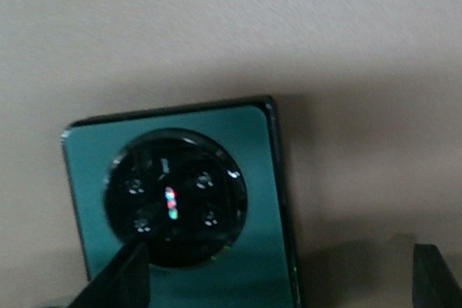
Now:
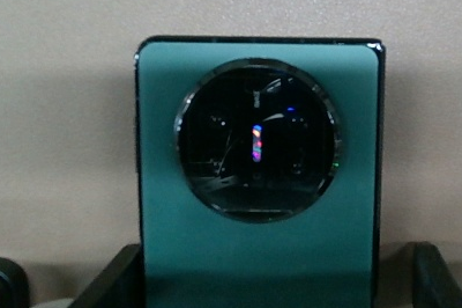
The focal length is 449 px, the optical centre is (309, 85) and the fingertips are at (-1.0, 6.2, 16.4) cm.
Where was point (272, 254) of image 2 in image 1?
[202, 295]
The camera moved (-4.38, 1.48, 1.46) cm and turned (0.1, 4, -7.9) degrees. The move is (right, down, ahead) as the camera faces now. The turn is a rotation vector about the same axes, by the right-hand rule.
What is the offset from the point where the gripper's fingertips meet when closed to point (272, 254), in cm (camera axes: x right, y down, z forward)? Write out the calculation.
Same point in image 1: (202, 295)
Lens distortion: small
Corrected for the turn = (202, 295) rotated by (-0.1, -4, 7.9) degrees = (139, 281)
Parallax in x = 139 − 272 = -133 px
Pixels from centre = 139 − 309 = -170 px
Depth = (focal length × move right − pixels from centre × move ahead) ÷ parallax = (449 × (-4.38) − (-170) × 1.46) ÷ (-133) = (-1966.62 − (-248.2)) ÷ (-133) = -1718.42 ÷ (-133) = 12.9 cm
Right of the camera = (x − centre x) × depth ÷ focal length = (272 − 309) × 12.9 ÷ 449 = -1.1 cm
Down from the camera = (y − centre y) × depth ÷ focal length = (254 − 85) × 12.9 ÷ 449 = 4.9 cm
From the fingertips = (right, down, depth) − fingertips = (-1.1, 4.9, 12.9) − (-1.0, 6.2, 16.4) = (-0.1, -1.3, -3.5) cm
Between the fingers? maybe
